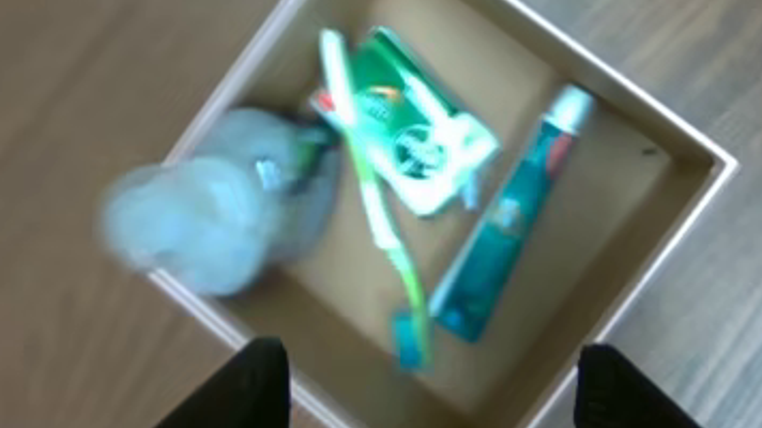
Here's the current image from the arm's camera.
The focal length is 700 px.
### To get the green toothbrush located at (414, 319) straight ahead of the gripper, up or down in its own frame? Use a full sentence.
To aim directly at the green toothbrush located at (414, 319), the end effector must shift, in its own frame, down.

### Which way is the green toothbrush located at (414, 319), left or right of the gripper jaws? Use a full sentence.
Relative to the end effector, the green toothbrush located at (414, 319) falls on the left.

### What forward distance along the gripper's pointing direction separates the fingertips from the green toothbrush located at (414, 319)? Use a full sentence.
Along the tool axis, the green toothbrush located at (414, 319) sits beyond the tool tip by 220 mm.

